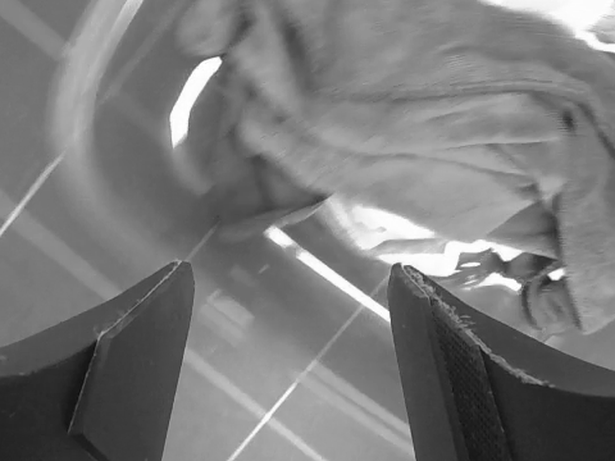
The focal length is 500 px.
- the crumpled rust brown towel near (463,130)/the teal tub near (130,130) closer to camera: the crumpled rust brown towel
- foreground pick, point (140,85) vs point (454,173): point (454,173)
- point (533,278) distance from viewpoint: 30.9cm
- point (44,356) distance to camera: 7.5cm
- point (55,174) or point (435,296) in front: point (435,296)
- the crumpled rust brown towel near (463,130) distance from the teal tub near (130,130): 20.7cm
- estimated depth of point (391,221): 28.9cm
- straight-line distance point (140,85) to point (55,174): 8.1cm
